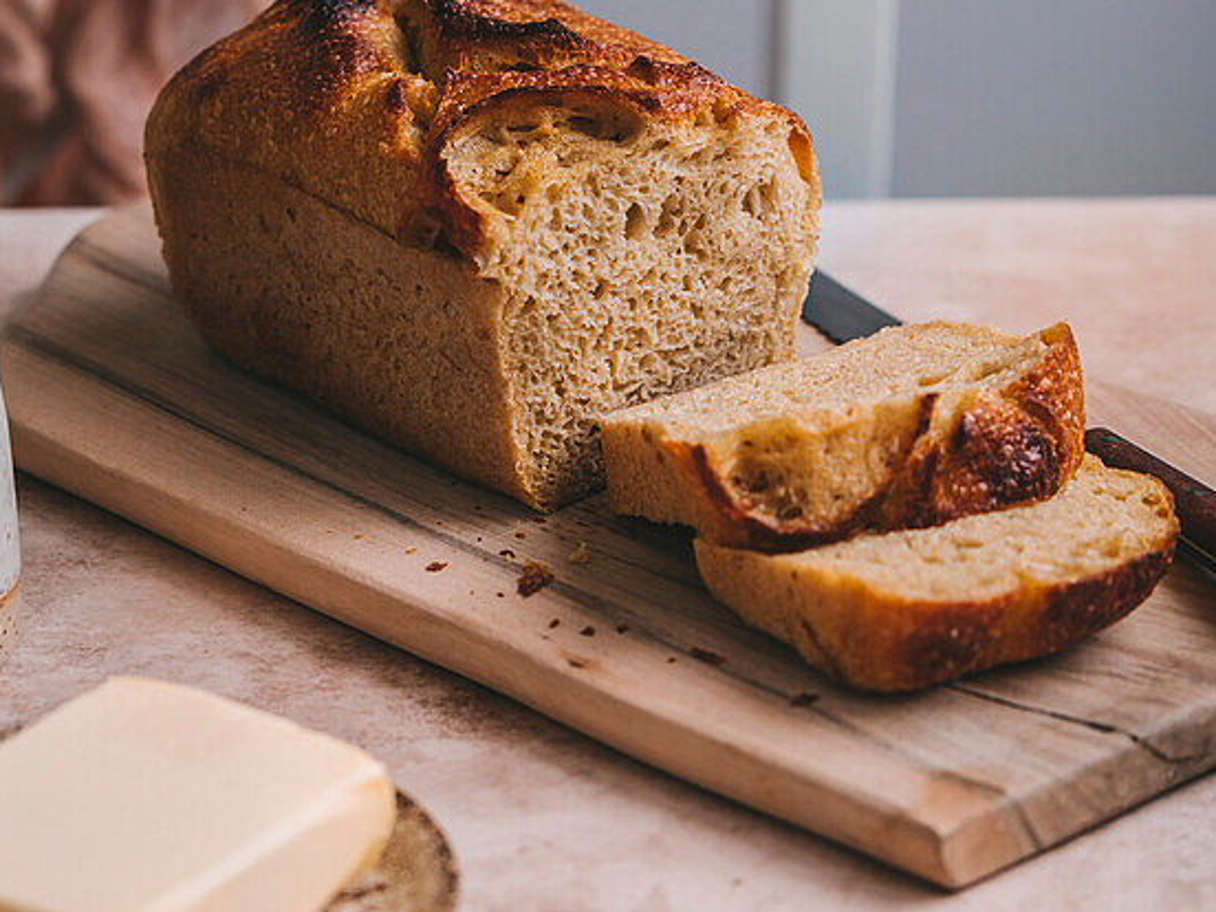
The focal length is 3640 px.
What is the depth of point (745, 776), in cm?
87.1
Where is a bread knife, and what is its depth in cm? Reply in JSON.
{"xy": [1102, 441], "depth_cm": 100.0}
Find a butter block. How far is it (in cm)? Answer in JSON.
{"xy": [120, 851], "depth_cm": 78.6}
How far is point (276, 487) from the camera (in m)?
1.001
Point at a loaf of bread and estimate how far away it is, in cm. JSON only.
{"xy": [479, 214], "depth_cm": 97.2}
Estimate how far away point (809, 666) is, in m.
0.907
